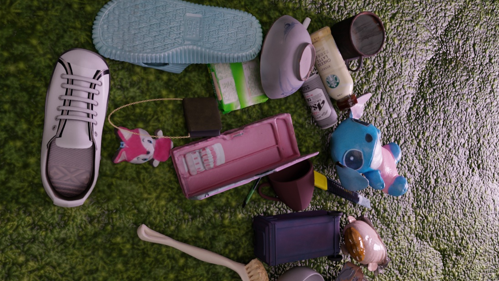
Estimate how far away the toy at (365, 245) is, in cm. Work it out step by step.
Edges: (343, 229), (389, 261)
Physical span ≈ 11.3 cm
Span in pixels = √((389 − 343)² + (261 − 229)²) = 56 px
Focal length ≈ 420 px
Depth = focal length × physical span / span in pixels = 420 × 11.3 / 56 = 84.8 cm
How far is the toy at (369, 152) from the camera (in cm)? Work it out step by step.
Edges: (361, 95), (396, 196)
Physical span ≈ 22.1 cm
Span in pixels = √((396 − 361)² + (196 − 95)²) = 107 px
Depth = focal length × physical span / span in pixels = 420 × 22.1 / 107 = 86.7 cm
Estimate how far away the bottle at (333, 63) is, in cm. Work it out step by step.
Edges: (315, 31), (349, 107)
Physical span ≈ 16.5 cm
Span in pixels = √((349 − 315)² + (107 − 31)²) = 83 px
Depth = focal length × physical span / span in pixels = 420 × 16.5 / 83 = 83.5 cm
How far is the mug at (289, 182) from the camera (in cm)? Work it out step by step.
Edges: (258, 187), (314, 187)
Physical span ≈ 10.9 cm
Span in pixels = 314 − 258 = 56 px
Depth = focal length × physical span / span in pixels = 420 × 10.9 / 56 = 81.8 cm
